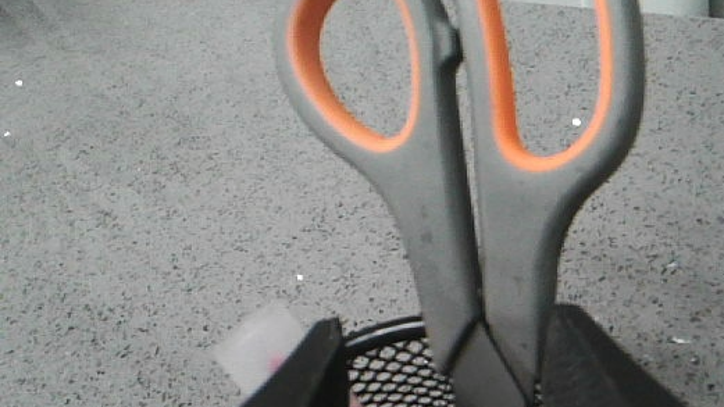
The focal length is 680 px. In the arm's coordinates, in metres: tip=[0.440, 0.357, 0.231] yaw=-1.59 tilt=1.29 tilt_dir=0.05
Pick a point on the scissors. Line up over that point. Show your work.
Scissors: at (487, 292)
Going straight down, the gripper lands at: (454, 364)
Gap right in the picture ≈ 0.009 m
Gap up in the picture ≈ 0.006 m
Picture right, in the arm's axes = (cos(yaw), sin(yaw)) = (cos(-1.59), sin(-1.59)) = (-0.019, -1.000)
Picture up, in the arm's axes = (-sin(yaw), cos(yaw)) = (1.000, -0.019)
Move = gap right · picture right + gap up · picture up = 0.009 · (-0.019, -1.000) + 0.006 · (1.000, -0.019) = (0.006, -0.009) m
Target = tip + move = (0.440, 0.357) + (0.006, -0.009) = (0.446, 0.348) m
Length of the move = √(0.006² + (-0.009)²) = 0.011 m
Lined up already (within 0.02 m)? 0.011 < 0.02, so yes
